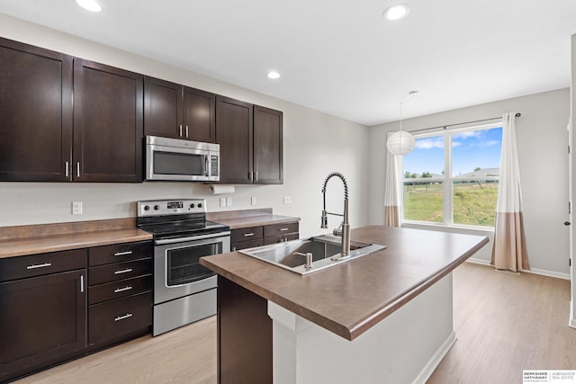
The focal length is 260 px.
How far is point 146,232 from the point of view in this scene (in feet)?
7.80

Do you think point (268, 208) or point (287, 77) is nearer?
point (287, 77)

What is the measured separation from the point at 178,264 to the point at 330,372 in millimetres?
1785

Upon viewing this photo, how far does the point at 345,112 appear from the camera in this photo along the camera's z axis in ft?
15.7

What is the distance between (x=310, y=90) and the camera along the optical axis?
12.0 ft

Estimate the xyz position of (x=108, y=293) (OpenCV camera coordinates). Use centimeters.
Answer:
(-144, 81, 207)

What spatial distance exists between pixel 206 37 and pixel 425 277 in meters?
2.56

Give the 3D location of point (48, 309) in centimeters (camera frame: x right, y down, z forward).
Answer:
(-170, 83, 183)

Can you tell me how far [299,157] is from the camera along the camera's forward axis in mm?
4336

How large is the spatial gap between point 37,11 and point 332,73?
272 centimetres

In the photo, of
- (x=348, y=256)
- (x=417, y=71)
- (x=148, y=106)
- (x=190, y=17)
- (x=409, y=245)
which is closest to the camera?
(x=348, y=256)

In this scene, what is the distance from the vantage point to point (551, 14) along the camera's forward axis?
207 cm

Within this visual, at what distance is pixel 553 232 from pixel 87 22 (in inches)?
235

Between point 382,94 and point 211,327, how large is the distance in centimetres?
372

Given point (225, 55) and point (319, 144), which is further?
point (319, 144)

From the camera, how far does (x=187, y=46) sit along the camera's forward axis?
2.52 m

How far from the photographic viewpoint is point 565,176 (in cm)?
356

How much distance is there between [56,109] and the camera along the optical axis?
6.72 ft

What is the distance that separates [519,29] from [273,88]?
8.55 ft

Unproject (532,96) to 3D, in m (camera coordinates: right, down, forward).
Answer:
(3.60, -1.41, 3.81)

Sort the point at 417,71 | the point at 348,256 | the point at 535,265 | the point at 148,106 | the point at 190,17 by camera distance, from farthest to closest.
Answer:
the point at 535,265
the point at 417,71
the point at 148,106
the point at 190,17
the point at 348,256

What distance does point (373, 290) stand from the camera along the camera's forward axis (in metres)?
0.98

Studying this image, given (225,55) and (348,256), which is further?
(225,55)
